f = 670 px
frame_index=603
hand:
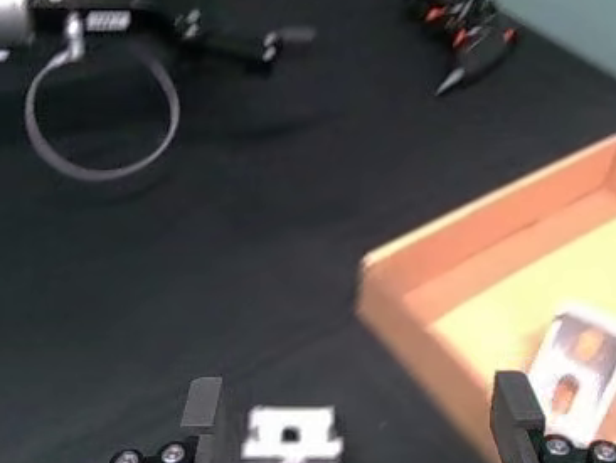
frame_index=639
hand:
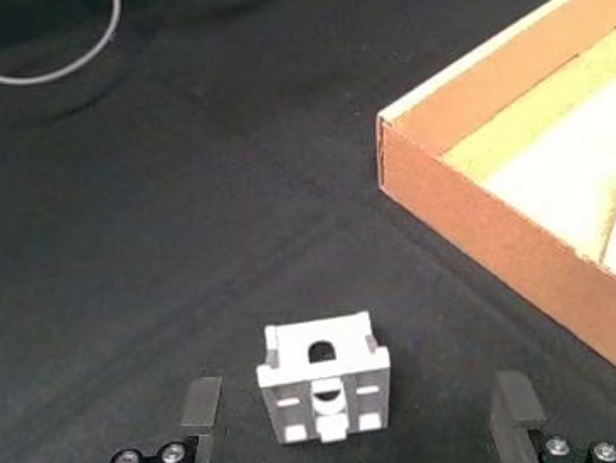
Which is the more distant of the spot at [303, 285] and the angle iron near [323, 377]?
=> the spot at [303, 285]
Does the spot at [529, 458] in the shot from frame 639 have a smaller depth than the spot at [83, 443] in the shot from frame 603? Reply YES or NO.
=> YES
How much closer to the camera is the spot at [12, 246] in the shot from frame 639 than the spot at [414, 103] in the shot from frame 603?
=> 221mm
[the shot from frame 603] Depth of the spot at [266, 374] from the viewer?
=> 319mm
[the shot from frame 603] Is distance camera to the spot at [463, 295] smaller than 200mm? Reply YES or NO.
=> NO
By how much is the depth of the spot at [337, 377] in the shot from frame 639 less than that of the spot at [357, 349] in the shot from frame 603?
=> 152mm
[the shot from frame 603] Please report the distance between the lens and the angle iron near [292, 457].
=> 250mm
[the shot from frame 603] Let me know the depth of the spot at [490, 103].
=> 494mm
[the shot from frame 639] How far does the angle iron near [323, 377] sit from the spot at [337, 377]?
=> 4mm
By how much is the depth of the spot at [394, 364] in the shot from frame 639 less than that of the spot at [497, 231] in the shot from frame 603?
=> 154mm
